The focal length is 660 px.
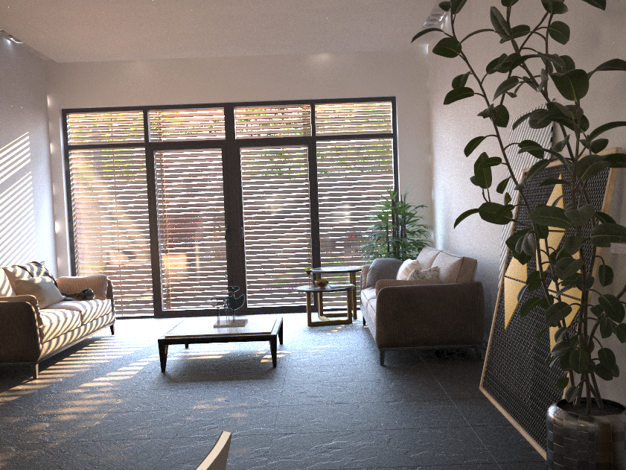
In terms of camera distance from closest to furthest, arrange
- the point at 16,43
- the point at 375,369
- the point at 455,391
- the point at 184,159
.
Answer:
the point at 455,391, the point at 375,369, the point at 16,43, the point at 184,159

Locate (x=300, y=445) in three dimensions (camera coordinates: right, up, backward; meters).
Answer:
(-0.07, -1.21, -3.76)

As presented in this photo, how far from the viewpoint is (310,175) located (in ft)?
29.8

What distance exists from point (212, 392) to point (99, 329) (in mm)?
2853

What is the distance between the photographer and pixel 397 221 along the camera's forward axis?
8.28 meters

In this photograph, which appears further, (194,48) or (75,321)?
(194,48)

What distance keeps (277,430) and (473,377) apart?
1.86 meters

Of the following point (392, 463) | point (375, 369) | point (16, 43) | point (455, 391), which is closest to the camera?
point (392, 463)

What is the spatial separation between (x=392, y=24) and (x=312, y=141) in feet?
7.03

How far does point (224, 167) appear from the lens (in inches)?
357

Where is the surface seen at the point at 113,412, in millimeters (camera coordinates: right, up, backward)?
(-1397, -1242, -4600)

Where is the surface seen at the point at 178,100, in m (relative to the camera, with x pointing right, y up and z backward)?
(-1.81, 1.81, -8.96)

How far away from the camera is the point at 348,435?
390cm

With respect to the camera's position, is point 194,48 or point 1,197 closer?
point 1,197

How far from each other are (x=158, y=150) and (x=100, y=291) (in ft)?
7.71

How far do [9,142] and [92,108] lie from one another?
5.04 feet

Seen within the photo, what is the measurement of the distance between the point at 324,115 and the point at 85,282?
12.6 ft

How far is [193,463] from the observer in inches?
140

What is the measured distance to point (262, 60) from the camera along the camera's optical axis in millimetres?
8941

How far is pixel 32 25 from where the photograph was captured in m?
7.01

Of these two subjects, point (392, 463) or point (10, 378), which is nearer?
point (392, 463)

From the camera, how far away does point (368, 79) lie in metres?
8.93

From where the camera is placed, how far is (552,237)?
12.9ft
